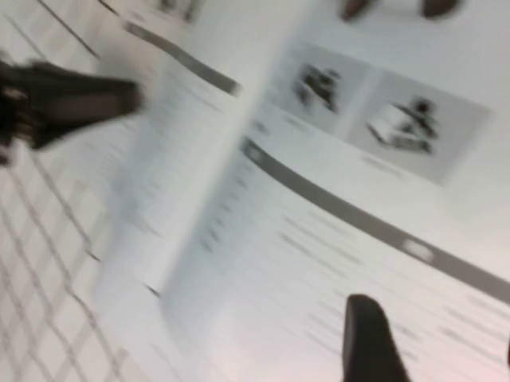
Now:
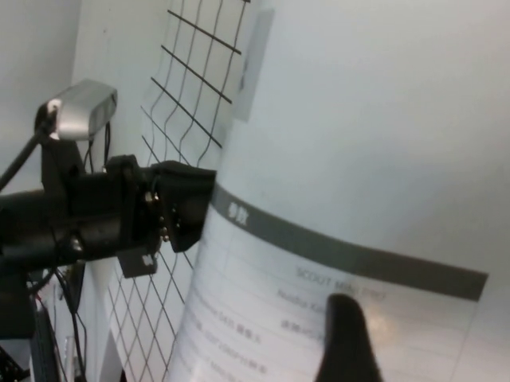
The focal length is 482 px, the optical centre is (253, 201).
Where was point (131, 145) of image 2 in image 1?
out of view
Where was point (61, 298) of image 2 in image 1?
out of view
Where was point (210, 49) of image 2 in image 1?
out of view
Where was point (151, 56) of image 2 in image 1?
out of view
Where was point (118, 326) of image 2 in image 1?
out of view
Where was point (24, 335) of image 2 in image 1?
out of view
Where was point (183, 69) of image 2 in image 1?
out of view
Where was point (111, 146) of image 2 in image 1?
out of view
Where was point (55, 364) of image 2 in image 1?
out of view
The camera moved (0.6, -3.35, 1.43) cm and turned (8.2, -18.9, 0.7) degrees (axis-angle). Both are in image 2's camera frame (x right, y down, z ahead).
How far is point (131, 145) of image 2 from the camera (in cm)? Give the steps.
In image 1: out of view, so can't triangulate
Depth by eye ≈ 66.8 cm
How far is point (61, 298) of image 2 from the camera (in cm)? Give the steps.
In image 1: out of view, so can't triangulate
Depth by eye ≈ 102.5 cm
